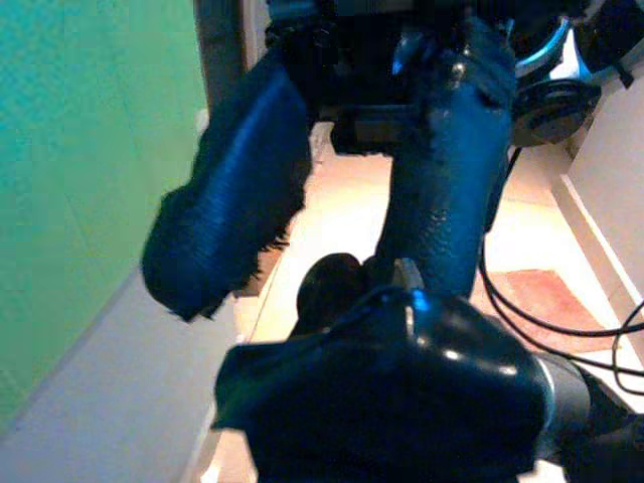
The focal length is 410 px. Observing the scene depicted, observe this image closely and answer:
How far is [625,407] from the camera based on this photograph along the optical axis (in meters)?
0.315

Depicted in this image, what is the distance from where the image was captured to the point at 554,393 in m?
0.285

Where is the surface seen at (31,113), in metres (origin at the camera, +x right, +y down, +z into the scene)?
(-0.226, -0.100, 0.313)

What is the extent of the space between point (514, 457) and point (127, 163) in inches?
18.14

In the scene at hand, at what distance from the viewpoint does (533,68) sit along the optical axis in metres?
0.219

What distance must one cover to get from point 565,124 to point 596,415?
218mm

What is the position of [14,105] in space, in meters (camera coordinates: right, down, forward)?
(-0.228, -0.101, 0.298)

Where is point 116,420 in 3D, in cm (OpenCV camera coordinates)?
(-25.8, 22.0, 50.4)

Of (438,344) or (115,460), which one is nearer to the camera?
(438,344)

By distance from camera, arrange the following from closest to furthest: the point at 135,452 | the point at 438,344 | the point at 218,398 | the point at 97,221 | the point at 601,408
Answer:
the point at 438,344 < the point at 218,398 < the point at 601,408 < the point at 97,221 < the point at 135,452

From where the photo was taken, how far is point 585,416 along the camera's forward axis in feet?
0.977

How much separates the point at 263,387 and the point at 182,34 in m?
0.552

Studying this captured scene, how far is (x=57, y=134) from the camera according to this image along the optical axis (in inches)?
13.39

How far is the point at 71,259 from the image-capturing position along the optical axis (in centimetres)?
37.7

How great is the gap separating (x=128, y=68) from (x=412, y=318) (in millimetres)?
454

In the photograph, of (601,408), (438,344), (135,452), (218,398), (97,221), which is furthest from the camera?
(135,452)

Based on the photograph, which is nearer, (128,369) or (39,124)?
(39,124)

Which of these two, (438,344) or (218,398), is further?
(218,398)

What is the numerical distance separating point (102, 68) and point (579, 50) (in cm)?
38.9

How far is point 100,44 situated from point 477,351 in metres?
0.436

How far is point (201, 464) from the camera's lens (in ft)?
2.636

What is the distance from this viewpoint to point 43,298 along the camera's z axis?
1.151ft

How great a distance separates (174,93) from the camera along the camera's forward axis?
1.690 ft
